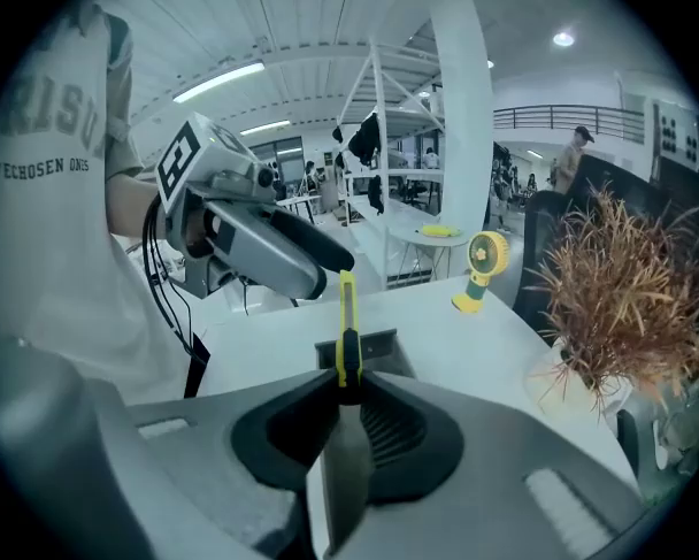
Compute the depth of the spot at pixel (238, 259) in camera coordinates. Answer in meters. Digits only. Answer: 0.094
What distance separates the spot at pixel (224, 166) from the camera? Answer in meters. Digits only. Answer: 0.107
depth of the spot at pixel (475, 286) relative to the spot at pixel (281, 257), how much more
Answer in meters. Digits only. Answer: 0.198
In this picture, how far from the camera is the spot at pixel (459, 275)? Answer in meters. Digits only. Answer: 1.303
What depth does the camera see the spot at pixel (408, 237) at? Answer in meters. Digits only. Answer: 0.961
